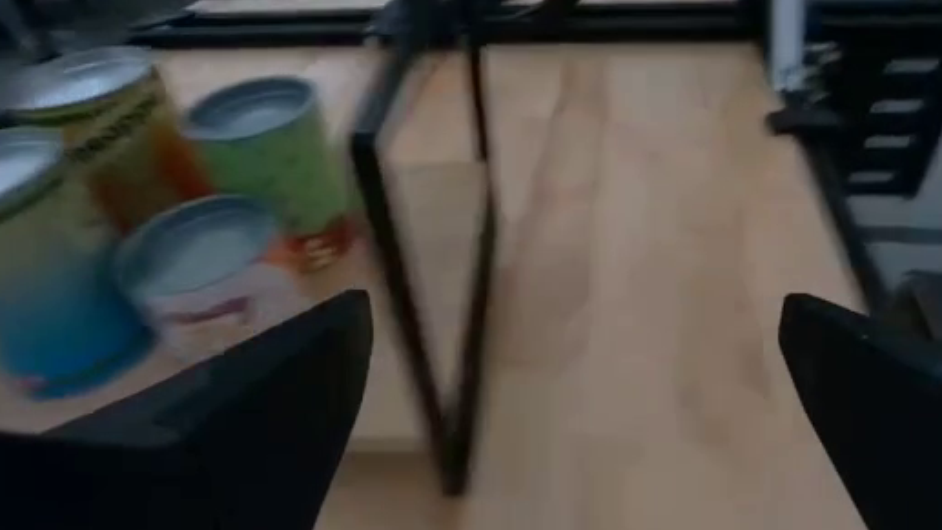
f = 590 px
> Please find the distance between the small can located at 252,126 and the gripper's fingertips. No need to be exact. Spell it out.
twenty-two centimetres
